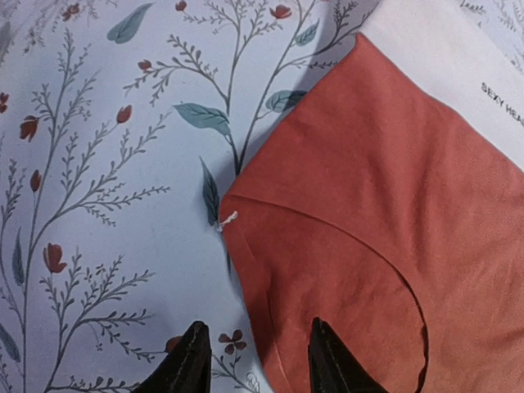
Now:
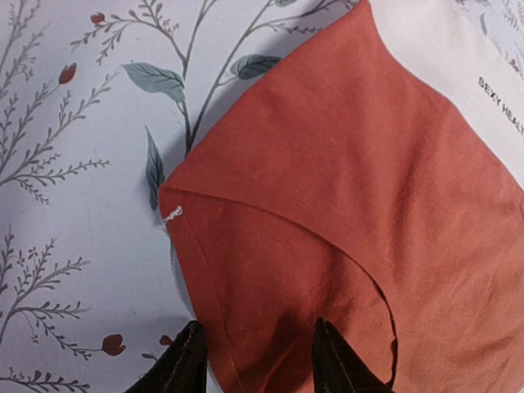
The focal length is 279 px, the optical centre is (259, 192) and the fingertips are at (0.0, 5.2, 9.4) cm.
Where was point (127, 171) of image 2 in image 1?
[186, 194]
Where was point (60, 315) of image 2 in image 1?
[126, 323]
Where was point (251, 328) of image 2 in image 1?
[293, 315]
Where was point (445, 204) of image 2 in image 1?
[458, 201]
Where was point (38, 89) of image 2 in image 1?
[97, 128]
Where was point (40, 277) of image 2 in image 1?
[107, 290]
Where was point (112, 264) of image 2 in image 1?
[176, 274]
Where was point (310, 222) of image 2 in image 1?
[342, 223]
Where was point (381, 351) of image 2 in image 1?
[412, 336]
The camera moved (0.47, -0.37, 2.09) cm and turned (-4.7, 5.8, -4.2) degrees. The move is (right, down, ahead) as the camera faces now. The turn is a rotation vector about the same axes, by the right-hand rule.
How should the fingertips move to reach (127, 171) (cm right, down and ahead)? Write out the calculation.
Same point in image 1: (186, 194)
Lens distortion: too large to triangulate
Depth ~ 9.2 cm
Right of the camera ~ -4.7 cm
Down from the camera ~ -0.8 cm
From the fingertips = (right, down, depth) - fingertips = (-4.7, -0.8, 9.2) - (0.0, 5.2, 9.4) = (-4.7, -6.0, -0.2) cm
Would closing now pinch that exact spot? no
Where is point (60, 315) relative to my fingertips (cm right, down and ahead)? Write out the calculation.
Same point in image 1: (126, 323)
Lens distortion: too large to triangulate
Depth ~ 8.7 cm
Right of the camera ~ -8.2 cm
Down from the camera ~ 5.0 cm
From the fingertips = (right, down, depth) - fingertips = (-8.2, 5.0, 8.7) - (0.0, 5.2, 9.4) = (-8.2, -0.2, -0.7) cm
Would closing now pinch that exact spot? no
